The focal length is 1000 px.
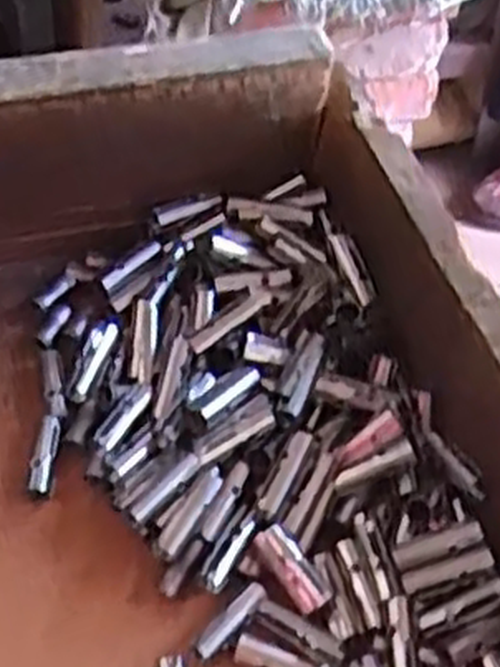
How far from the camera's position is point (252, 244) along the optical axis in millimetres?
484

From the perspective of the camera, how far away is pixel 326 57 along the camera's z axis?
465 millimetres

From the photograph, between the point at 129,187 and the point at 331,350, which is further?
the point at 129,187

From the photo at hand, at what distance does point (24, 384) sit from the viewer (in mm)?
461

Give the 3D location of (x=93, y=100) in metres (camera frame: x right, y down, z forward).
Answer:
(-0.067, -0.100, 0.432)

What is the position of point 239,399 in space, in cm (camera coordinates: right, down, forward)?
(-0.5, 2.8, 42.4)

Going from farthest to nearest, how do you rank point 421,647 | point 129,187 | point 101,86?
point 129,187 → point 101,86 → point 421,647

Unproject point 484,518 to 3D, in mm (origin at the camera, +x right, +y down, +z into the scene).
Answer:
(95, 75, 408)

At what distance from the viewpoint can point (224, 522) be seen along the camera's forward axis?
407 mm

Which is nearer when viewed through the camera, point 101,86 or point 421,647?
point 421,647

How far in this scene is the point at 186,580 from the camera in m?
0.402

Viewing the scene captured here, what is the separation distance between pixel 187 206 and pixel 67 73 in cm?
9.6

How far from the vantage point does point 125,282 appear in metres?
0.479

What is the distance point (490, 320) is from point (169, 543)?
15.5 centimetres

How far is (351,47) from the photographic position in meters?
0.915

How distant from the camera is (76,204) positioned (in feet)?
1.586

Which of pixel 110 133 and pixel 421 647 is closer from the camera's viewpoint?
pixel 421 647

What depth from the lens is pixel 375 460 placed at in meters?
0.425

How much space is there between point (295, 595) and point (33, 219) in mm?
217

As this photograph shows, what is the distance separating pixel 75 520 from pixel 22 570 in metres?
0.030

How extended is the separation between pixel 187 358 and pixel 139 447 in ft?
0.152

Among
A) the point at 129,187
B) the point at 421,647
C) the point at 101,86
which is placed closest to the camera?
the point at 421,647

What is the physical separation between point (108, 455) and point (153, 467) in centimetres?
2.0
